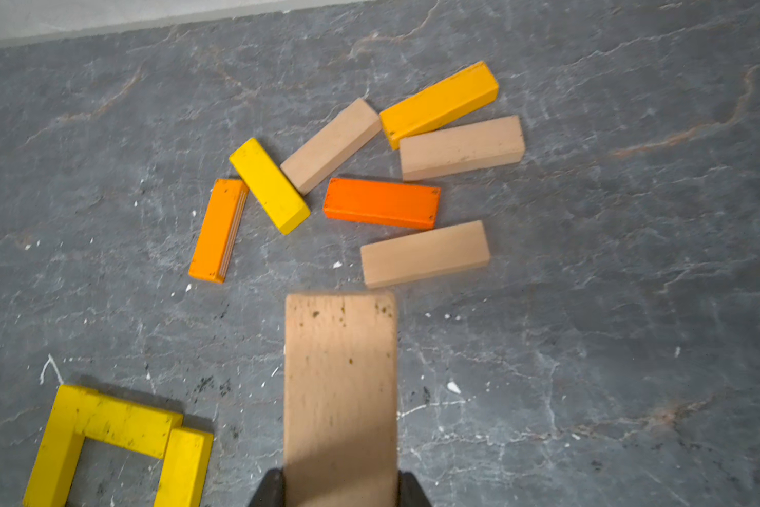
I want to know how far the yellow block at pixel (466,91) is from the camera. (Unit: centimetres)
27.6 centimetres
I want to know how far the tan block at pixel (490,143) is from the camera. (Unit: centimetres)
26.0 centimetres
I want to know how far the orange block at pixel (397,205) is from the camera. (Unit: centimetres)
26.4 centimetres
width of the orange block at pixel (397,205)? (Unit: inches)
1.2 inches
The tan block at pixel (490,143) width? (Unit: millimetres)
34 millimetres
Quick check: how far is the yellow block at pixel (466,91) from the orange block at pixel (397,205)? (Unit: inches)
4.1 inches
